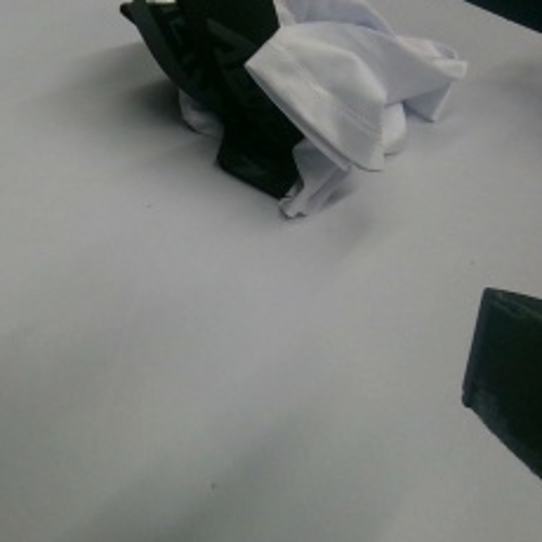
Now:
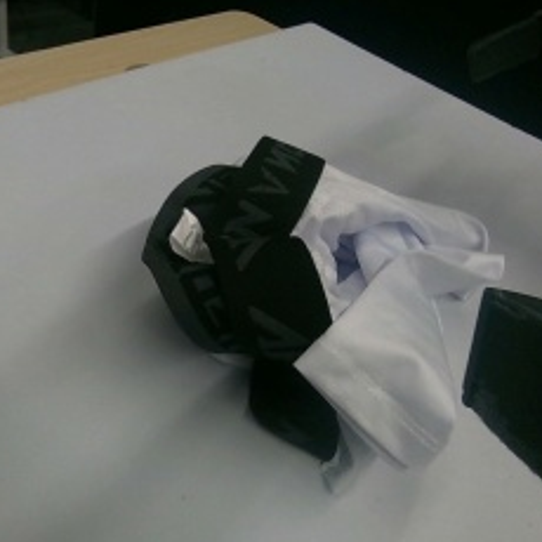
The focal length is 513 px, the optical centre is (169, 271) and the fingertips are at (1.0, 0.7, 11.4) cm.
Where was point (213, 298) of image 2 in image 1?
[176, 17]
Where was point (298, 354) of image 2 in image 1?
[249, 56]
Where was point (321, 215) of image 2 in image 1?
out of view
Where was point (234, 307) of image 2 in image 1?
[194, 23]
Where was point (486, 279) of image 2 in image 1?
[452, 77]
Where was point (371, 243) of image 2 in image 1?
[334, 23]
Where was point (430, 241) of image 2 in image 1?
[392, 33]
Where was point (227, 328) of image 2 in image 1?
[189, 46]
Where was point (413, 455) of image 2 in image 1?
[350, 141]
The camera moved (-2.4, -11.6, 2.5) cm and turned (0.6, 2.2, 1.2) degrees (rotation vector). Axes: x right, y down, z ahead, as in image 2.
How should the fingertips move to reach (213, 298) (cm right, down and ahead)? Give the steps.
In image 1: (176, 17)
Lens distortion: small
Without the rotation = (176, 17) rotated by (-0.6, -2.2, -1.2) degrees = (151, 24)
Parallax in y = 24 − 298 = -274 px
Pixels from centre = 24 − 271 = -247 px
Depth = (focal length × move down − pixels from centre × move ahead) / parallax = (513 × (-11.6) − (-247) × 2.5) / (-274) = (-5950.8 − (-617.5)) / (-274) = -5333.3 / (-274) = 19.5 cm
Right of the camera = (x − centre x) × depth / focal length = (213 − 169) × 19.5 / 513 = 1.7 cm
Down from the camera = (y − centre y) × depth / focal length = (298 − 271) × 19.5 / 513 = 1.0 cm
From the fingertips = (right, down, depth) − fingertips = (1.7, 1.0, 19.5) − (1.0, 0.7, 11.4) = (0.7, 0.3, 8.1) cm
If I closed now, would that point be between the fingertips? no
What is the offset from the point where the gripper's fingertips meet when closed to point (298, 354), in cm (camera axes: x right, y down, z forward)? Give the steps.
In image 1: (249, 56)
Lens distortion: small
Without the rotation = (249, 56) rotated by (-0.6, -2.2, -1.2) degrees = (224, 62)
Parallax in y = 62 − 354 = -292 px
Pixels from centre = 62 − 271 = -209 px
Depth = (focal length × move down − pixels from centre × move ahead) / parallax = (513 × (-11.6) − (-209) × 2.5) / (-292) = (-5950.8 − (-522.5)) / (-292) = -5428.3 / (-292) = 18.6 cm
Right of the camera = (x − centre x) × depth / focal length = (298 − 169) × 18.6 / 513 = 4.7 cm
Down from the camera = (y − centre y) × depth / focal length = (354 − 271) × 18.6 / 513 = 3.0 cm
From the fingertips = (right, down, depth) − fingertips = (4.7, 3.0, 18.6) − (1.0, 0.7, 11.4) = (3.7, 2.3, 7.2) cm
If I closed now, would that point be between the fingertips? no
